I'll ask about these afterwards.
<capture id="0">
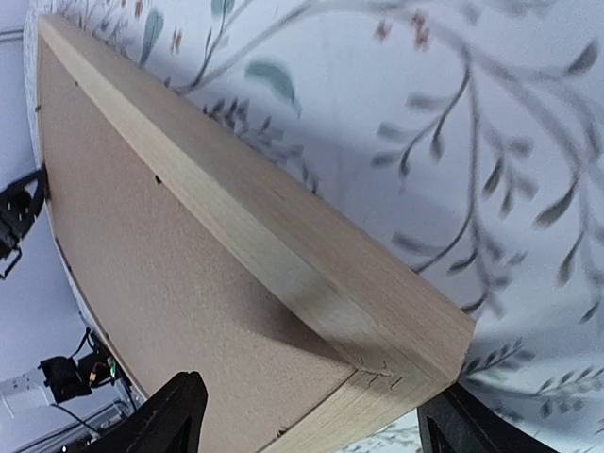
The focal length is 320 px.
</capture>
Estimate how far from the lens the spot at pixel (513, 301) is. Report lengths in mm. 70 millimetres
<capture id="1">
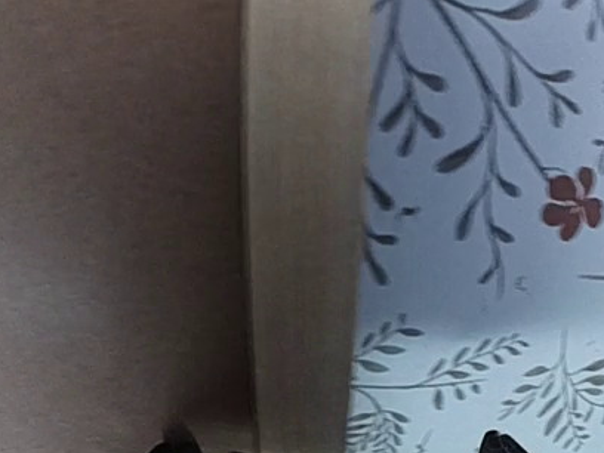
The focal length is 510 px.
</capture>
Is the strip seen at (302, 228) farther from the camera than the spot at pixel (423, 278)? nope
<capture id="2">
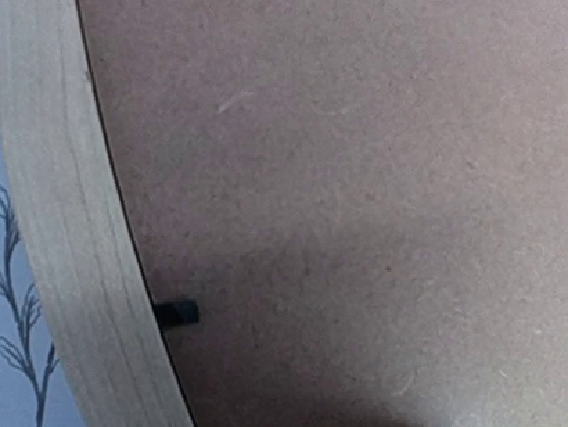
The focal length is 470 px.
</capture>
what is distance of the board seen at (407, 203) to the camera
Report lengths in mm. 103 millimetres
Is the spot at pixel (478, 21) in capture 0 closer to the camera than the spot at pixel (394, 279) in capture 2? yep
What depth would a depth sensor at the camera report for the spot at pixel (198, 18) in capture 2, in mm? 96 millimetres
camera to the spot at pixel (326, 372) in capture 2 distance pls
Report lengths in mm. 95 millimetres
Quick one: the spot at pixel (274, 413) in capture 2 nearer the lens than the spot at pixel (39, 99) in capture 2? nope
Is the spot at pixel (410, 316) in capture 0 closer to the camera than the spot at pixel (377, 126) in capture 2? yep
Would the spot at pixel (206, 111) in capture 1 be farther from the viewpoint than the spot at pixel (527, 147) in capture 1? nope
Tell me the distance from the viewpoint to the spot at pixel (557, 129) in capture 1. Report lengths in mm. 100 millimetres
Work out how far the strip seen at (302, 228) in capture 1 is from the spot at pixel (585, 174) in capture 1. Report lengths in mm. 71 millimetres
